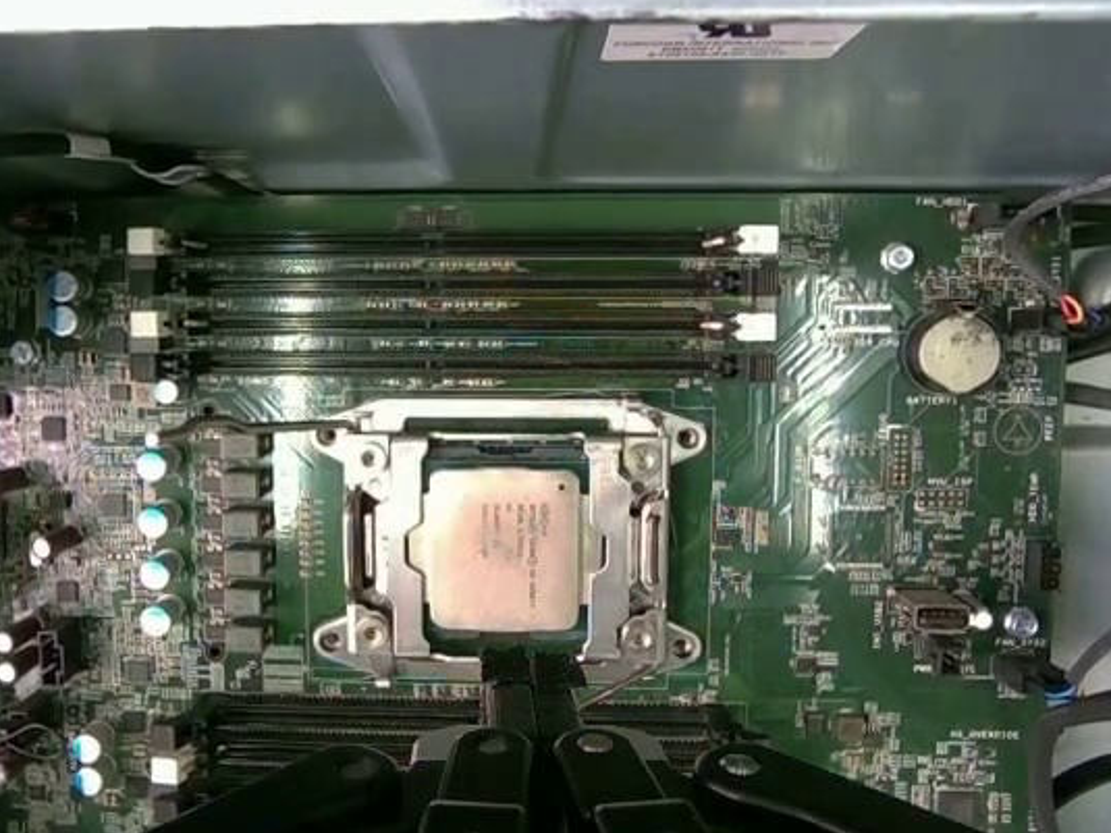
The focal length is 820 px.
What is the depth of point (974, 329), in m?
0.202
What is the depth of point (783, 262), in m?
0.209
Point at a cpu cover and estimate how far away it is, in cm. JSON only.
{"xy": [501, 451], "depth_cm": 21.2}
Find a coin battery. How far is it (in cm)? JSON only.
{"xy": [954, 352], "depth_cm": 20.3}
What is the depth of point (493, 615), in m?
0.211
